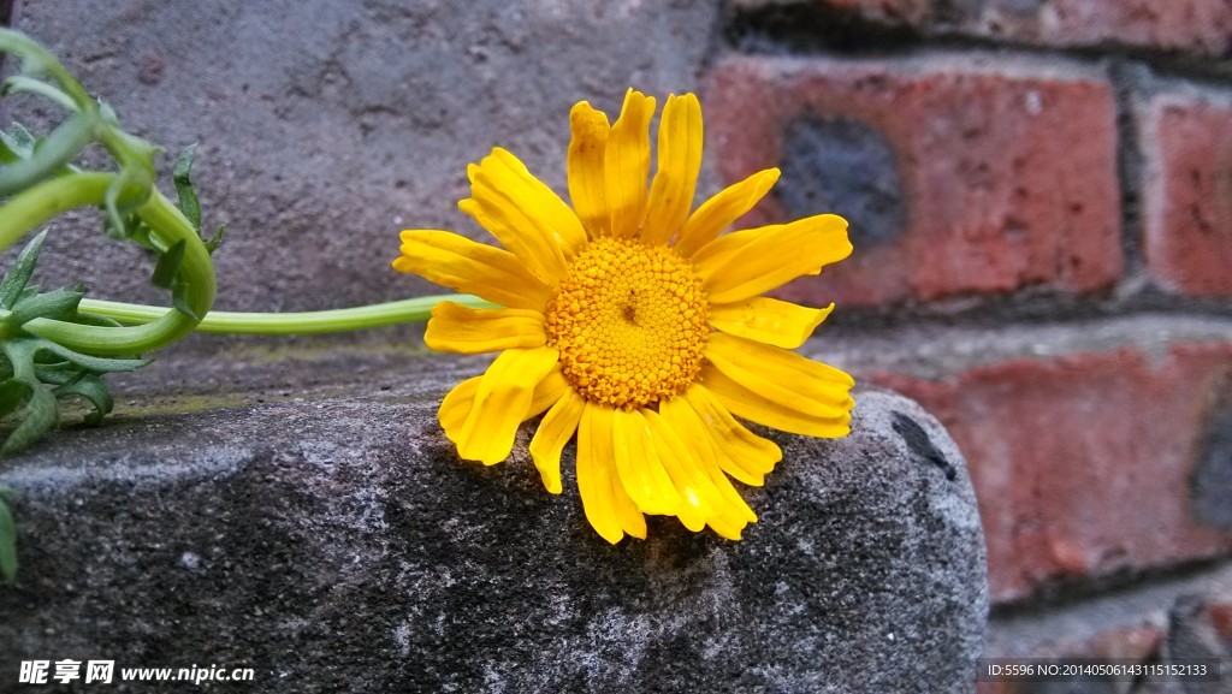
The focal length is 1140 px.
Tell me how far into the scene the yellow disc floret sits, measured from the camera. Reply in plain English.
The camera's distance to the yellow disc floret comes out to 14.6 cm.
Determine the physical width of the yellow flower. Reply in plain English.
A gripper closing on the yellow flower needs an opening of about 5.3 cm.
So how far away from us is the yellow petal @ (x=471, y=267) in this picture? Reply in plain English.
From where the picture was taken, the yellow petal @ (x=471, y=267) is about 13.9 cm away.
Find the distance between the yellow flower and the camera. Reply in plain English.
The depth of the yellow flower is 14.6 cm.
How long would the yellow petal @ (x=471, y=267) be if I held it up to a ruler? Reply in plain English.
Measured along its longest side, the yellow petal @ (x=471, y=267) is about 1.9 cm.
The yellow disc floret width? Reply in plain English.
The yellow disc floret measures 2.1 cm across.
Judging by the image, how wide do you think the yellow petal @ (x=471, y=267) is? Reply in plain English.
For the yellow petal @ (x=471, y=267), the width is 0.6 cm.
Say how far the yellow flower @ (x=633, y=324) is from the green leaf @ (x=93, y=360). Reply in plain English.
distance from the yellow flower @ (x=633, y=324) to the green leaf @ (x=93, y=360) is roughly 6.7 cm
